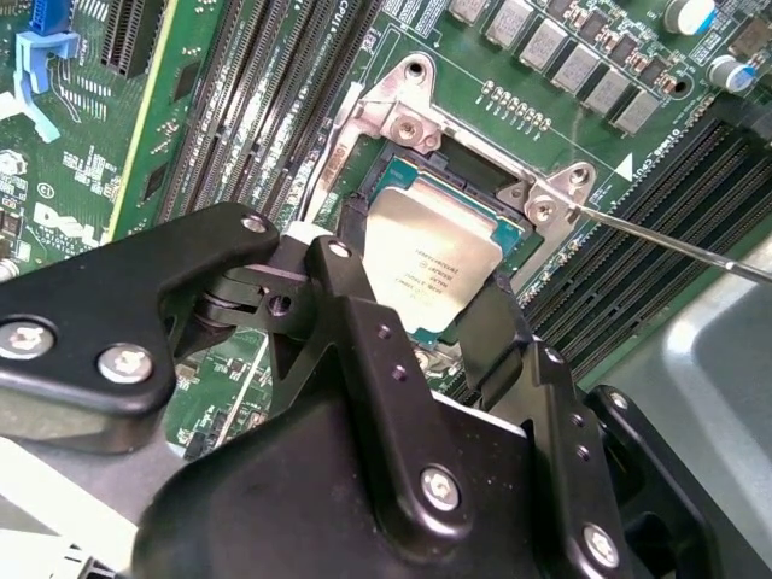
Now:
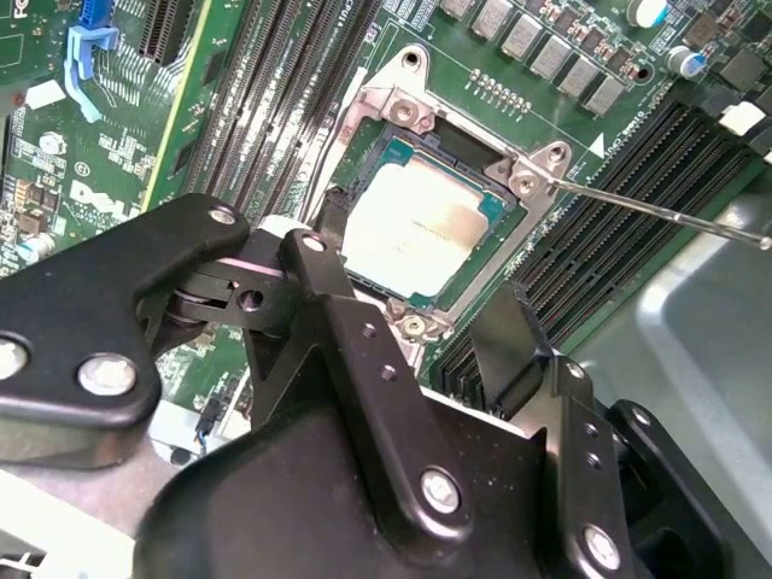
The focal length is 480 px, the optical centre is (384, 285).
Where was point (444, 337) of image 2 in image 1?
[449, 372]
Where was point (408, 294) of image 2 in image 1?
[412, 330]
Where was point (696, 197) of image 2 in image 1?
[736, 225]
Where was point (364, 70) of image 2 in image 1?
[361, 82]
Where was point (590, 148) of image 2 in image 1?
[617, 170]
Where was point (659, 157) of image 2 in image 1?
[695, 181]
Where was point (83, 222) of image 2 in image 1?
[50, 248]
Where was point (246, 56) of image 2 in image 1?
[226, 65]
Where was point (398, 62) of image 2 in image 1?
[400, 72]
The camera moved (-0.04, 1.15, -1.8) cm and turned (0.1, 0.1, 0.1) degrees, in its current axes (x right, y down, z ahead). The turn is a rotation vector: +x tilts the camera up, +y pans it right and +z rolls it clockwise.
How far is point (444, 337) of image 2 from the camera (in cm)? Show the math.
Same point in image 1: (449, 372)
Lens distortion: small
Corrected for the turn = (449, 372) rotated by (-0.1, -0.1, -0.1) degrees = (448, 373)
Parallax in y = 373 - 337 = 36 px
Pixels from centre = 373 - 285 = 88 px
Depth = (focal length * move down - pixels from centre * move ahead) / parallax = (480 * 1.15 - 88 * (-1.8)) / 36 = (552 - (-158.4)) / 36 = 710.4 / 36 = 19.7 cm
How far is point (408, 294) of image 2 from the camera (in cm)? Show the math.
Same point in image 1: (412, 330)
Lens distortion: small
Corrected for the turn = (412, 330) rotated by (-0.1, -0.1, -0.1) degrees = (411, 331)
Parallax in y = 331 - 294 = 37 px
Pixels from centre = 331 - 285 = 46 px
Depth = (focal length * move down - pixels from centre * move ahead) / parallax = (480 * 1.15 - 46 * (-1.8)) / 37 = (552 - (-82.8)) / 37 = 634.8 / 37 = 17.2 cm
